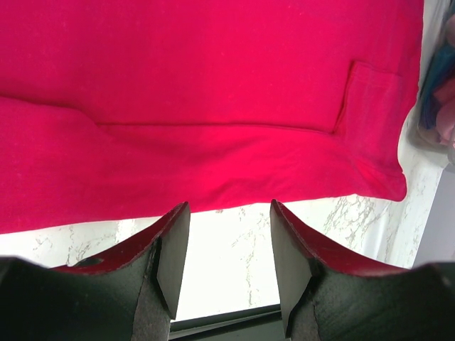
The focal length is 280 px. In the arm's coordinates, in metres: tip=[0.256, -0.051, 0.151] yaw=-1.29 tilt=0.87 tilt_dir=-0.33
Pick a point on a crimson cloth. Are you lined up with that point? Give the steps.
Crimson cloth: pixel (143, 106)
Going straight down, the gripper lands at: (145, 167)
Gap right in the image ≈ 0.001 m
Gap up in the image ≈ 0.056 m
Image right, in the arm's axes = (cos(yaw), sin(yaw)) = (cos(-1.29), sin(-1.29)) = (0.277, -0.961)
Image up, in the arm's axes = (-sin(yaw), cos(yaw)) = (0.961, 0.277)
Move = gap right × image right + gap up × image up = 0.001 × (0.277, -0.961) + 0.056 × (0.961, 0.277) = (0.054, 0.015) m
Target = tip + move = (0.256, -0.051) + (0.054, 0.015) = (0.310, -0.036) m
Length of the move = √(0.054² + 0.015²) = 0.056 m
Lined up (within 0.02 m)? 0.056 ≥ 0.02, so no
